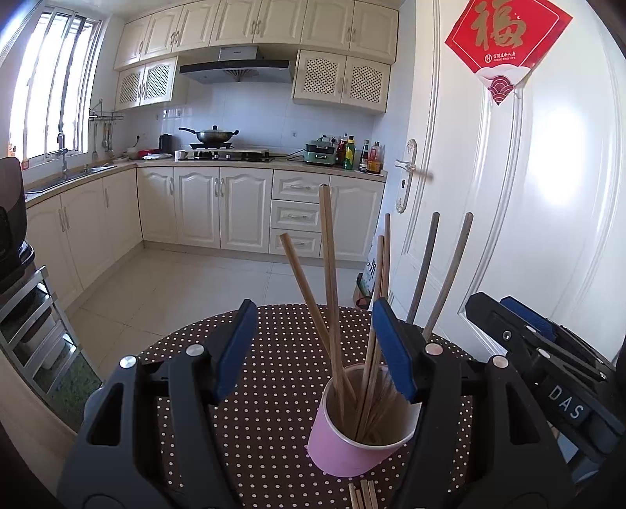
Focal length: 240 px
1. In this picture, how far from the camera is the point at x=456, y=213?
Approximately 1.7 feet
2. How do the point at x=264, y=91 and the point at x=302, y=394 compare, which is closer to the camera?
The point at x=302, y=394
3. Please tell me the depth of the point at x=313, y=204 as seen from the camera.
Approximately 5.6 feet
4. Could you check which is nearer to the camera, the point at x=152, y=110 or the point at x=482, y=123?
The point at x=482, y=123
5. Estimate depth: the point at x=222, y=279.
Approximately 5.2 feet
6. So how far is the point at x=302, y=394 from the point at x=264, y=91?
Approximately 7.3 feet
